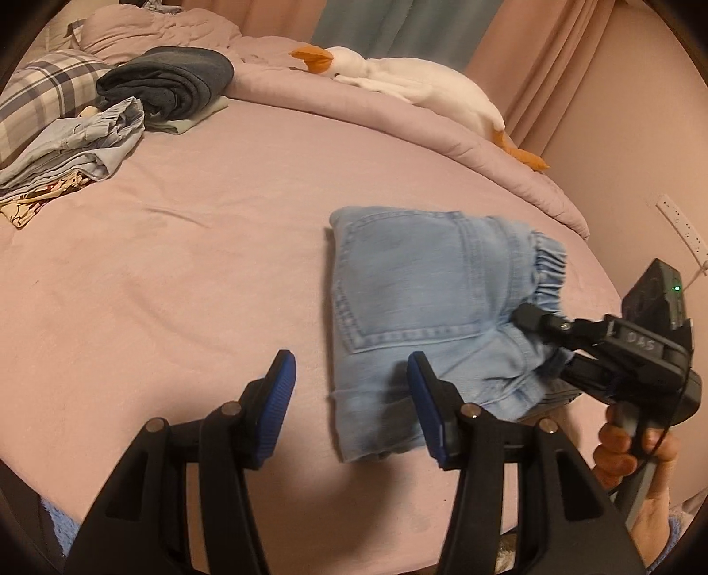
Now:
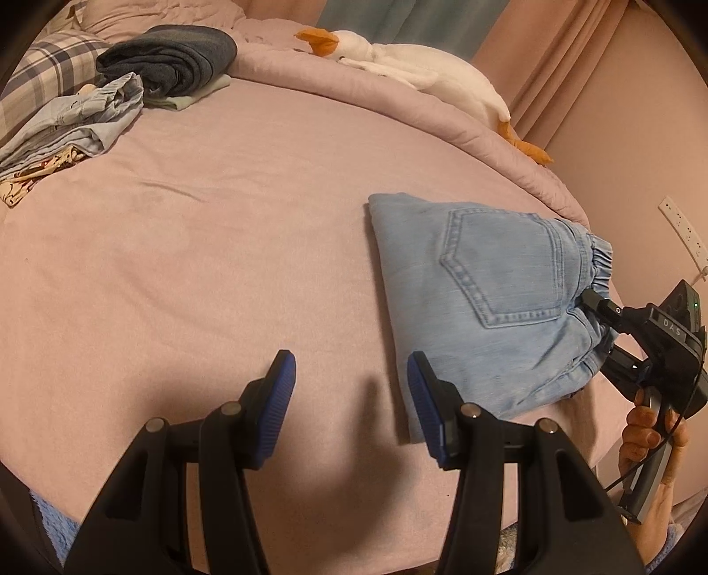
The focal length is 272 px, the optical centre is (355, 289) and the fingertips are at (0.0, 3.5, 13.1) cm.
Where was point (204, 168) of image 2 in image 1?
[205, 193]
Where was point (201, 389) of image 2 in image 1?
[205, 403]
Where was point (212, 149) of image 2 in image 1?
[212, 173]
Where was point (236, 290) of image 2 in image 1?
[237, 311]
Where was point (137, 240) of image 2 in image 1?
[143, 263]
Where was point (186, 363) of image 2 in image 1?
[192, 380]
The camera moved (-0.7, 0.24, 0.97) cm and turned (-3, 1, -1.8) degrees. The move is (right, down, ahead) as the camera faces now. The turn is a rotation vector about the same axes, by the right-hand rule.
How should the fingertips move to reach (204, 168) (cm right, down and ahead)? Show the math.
In image 1: (205, 193)
Lens distortion: too large to triangulate
Estimated depth: about 20.7 cm
Right of the camera: about -14.1 cm
Down from the camera: about -11.3 cm
From the fingertips = (right, down, depth) - fingertips = (-14.1, -11.3, 20.7) - (0.0, 3.5, 13.1) = (-14.1, -14.8, 7.6) cm
Is that point where the fingertips would close? no
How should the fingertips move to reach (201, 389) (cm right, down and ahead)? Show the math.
In image 1: (205, 403)
Lens distortion: too large to triangulate
Estimated depth: about 11.2 cm
Right of the camera: about -7.7 cm
Down from the camera: about 5.0 cm
From the fingertips = (right, down, depth) - fingertips = (-7.7, 5.0, 11.2) - (0.0, 3.5, 13.1) = (-7.7, 1.5, -1.9) cm
Is that point where the fingertips would close? no
